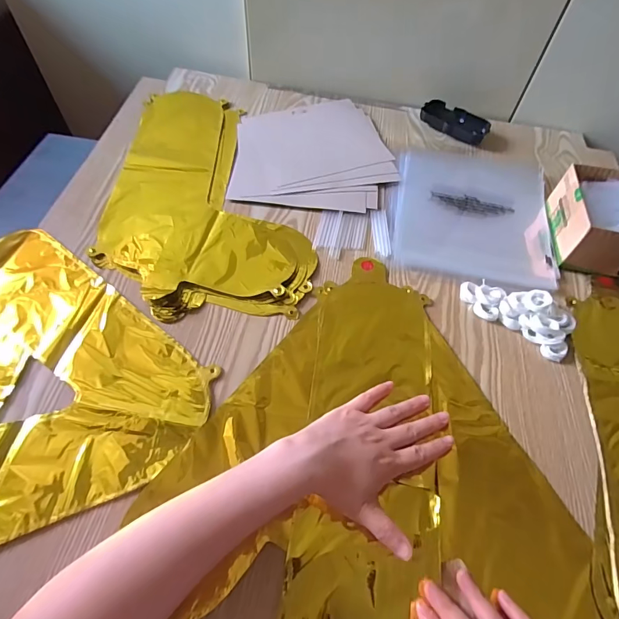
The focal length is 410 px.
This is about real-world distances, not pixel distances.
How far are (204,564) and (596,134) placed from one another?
87.0cm

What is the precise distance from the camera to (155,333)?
440mm

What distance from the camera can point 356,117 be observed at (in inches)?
26.70

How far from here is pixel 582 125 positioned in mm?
707

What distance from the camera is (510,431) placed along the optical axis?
404 mm

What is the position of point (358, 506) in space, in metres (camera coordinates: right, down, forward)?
(0.040, 0.162, 0.334)

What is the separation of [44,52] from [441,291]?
38.54 inches

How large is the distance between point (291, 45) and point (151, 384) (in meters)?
0.58

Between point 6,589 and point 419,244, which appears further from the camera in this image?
point 419,244

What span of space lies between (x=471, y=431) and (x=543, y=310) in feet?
0.56

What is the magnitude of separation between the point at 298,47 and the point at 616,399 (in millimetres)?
670

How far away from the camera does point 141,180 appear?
57.3cm

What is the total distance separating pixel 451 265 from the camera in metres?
0.52

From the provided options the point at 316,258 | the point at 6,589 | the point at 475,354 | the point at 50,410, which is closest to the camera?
the point at 6,589

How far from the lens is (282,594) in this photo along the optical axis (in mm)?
320

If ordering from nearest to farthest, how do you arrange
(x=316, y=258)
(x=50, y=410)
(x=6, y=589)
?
(x=6, y=589) → (x=50, y=410) → (x=316, y=258)

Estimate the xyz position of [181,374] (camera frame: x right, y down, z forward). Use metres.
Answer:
(-0.132, 0.067, 0.416)

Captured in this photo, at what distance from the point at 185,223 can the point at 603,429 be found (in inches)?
20.80

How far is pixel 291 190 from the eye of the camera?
58.2 cm

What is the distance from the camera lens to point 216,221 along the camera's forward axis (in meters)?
0.54

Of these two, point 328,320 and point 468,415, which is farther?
point 328,320

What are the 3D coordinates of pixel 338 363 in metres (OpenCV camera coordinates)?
(0.031, 0.059, 0.436)
